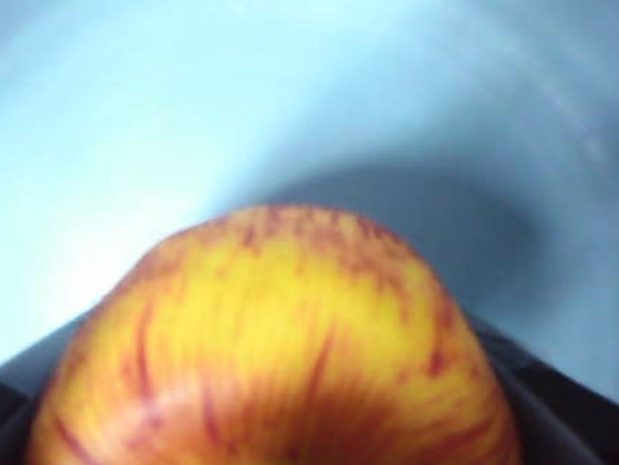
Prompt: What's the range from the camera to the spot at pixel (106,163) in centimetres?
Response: 14.8cm.

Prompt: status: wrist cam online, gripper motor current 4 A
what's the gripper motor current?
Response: 4 A

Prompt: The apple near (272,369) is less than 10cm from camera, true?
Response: Yes.

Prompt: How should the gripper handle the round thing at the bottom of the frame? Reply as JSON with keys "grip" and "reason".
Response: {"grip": "gentle but secure", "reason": "smooth rounded skin can slip or bruise"}

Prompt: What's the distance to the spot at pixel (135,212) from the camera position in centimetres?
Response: 14.9cm.

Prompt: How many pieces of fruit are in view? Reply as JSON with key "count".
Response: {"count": 1}

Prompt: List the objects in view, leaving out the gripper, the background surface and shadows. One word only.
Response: Apple

